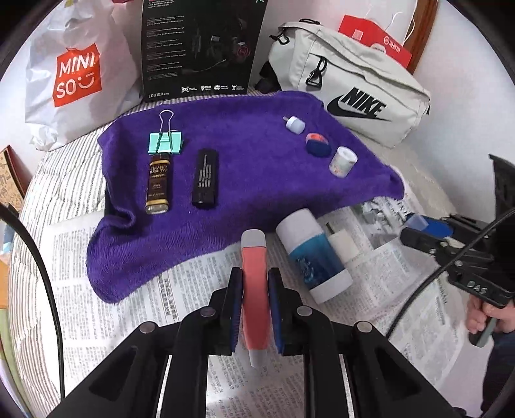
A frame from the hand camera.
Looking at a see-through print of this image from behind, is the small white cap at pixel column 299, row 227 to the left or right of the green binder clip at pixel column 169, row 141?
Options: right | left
left
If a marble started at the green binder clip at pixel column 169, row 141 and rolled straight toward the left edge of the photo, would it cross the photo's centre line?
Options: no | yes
no
